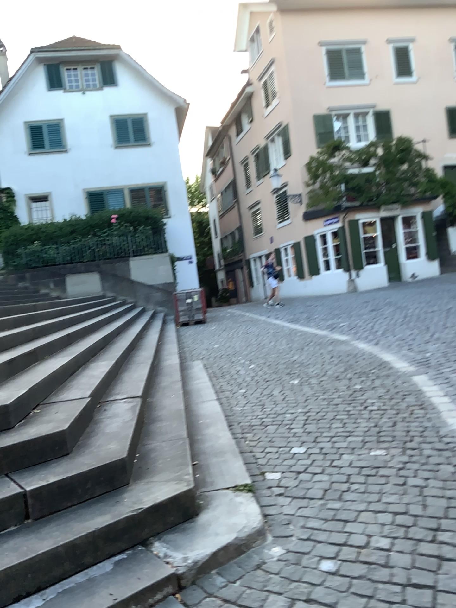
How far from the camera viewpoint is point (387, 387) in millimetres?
4660

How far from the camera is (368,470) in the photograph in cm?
295

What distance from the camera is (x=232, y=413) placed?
4.43 m

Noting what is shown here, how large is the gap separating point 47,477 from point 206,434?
1.54 metres

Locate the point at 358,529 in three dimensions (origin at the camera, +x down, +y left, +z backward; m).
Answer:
(1.07, -0.61, -2.32)

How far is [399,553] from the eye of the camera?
6.94ft

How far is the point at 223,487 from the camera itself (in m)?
2.75

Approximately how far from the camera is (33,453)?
105 inches

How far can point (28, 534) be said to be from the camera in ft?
7.07

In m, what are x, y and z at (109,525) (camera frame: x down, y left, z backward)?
(0.99, 0.51, -2.20)

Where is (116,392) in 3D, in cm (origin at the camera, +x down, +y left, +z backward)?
(76, 89, -405)

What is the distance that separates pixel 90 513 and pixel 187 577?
21.6 inches

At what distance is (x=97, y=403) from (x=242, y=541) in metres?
1.75

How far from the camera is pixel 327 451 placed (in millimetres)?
3311

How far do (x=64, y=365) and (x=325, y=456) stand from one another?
2.35 metres

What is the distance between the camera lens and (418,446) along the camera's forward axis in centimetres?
323
